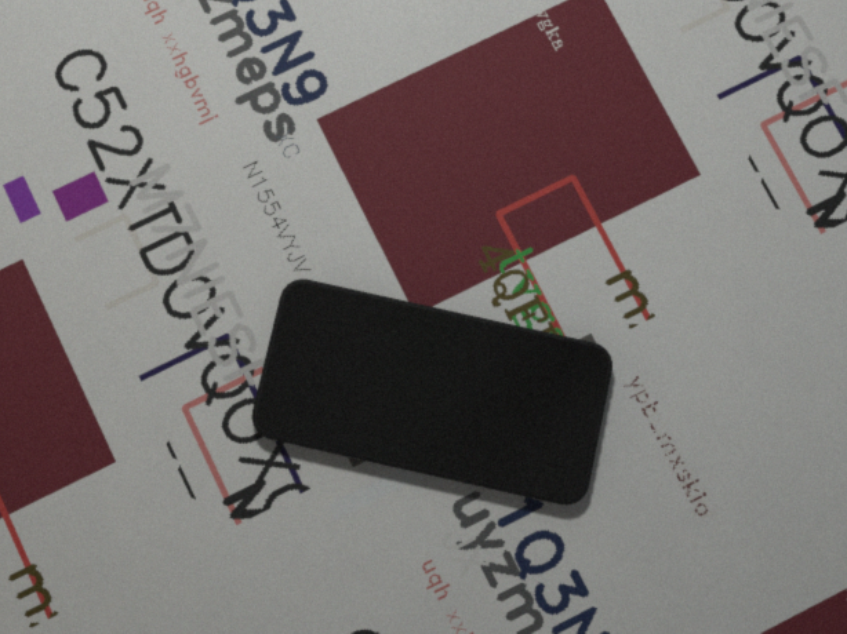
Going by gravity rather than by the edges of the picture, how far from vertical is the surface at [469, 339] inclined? 90°
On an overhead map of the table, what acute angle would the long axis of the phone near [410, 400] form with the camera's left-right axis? 12°
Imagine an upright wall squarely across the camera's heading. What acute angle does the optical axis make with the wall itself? 9°
